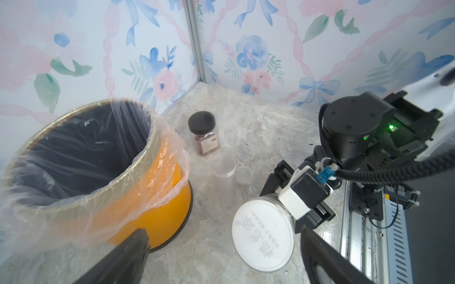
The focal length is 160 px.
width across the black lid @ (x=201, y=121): 0.08 m.
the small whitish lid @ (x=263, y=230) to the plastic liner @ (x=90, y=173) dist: 0.40 m.
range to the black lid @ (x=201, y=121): 0.49 m.
